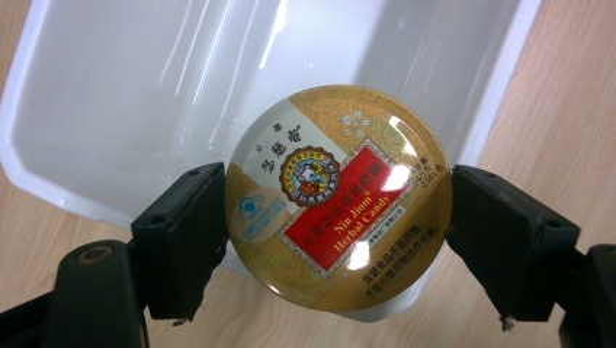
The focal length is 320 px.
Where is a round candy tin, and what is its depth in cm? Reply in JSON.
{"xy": [339, 192], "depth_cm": 8.8}
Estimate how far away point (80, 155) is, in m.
0.15
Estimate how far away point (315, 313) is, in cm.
24.9
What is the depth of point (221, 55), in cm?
24.3
